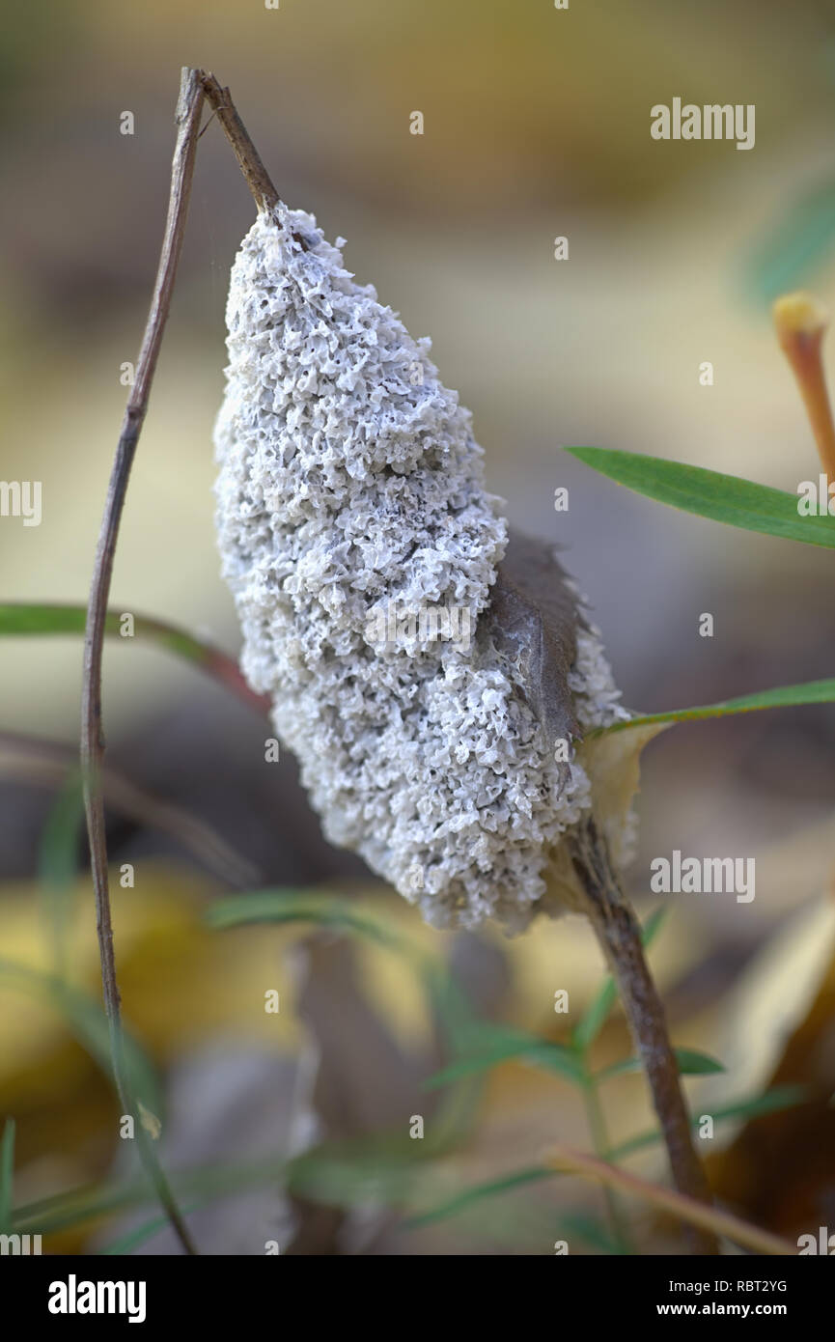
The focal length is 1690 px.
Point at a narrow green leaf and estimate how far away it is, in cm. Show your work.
Location: (724, 1115)
Edges: (610, 1153), (807, 1090)
Apparent size = √((807 - 610)² + (1153 - 1090)²) = 207 px
Actual size ≈ 2.0 cm
Depth = focal length · actual size / apparent size = 1690 · 2.0 / 207 = 16.3 cm
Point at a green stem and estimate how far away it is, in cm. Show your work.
Location: (604, 1155)
Edges: (583, 1049), (623, 1251)
Apparent size = √((623 - 583)² + (1251 - 1049)²) = 206 px
Actual size ≈ 2.1 cm
Depth = focal length · actual size / apparent size = 1690 · 2.1 / 206 = 17.2 cm
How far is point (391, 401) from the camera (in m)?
0.127
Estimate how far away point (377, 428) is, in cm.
12.6
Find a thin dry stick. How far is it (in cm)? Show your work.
Location: (105, 585)
Edges: (185, 78), (185, 1245)
Apparent size = 1245 - 78 = 1167 px
Actual size ≈ 8.4 cm
Depth = focal length · actual size / apparent size = 1690 · 8.4 / 1167 = 12.2 cm
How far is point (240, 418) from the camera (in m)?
0.129
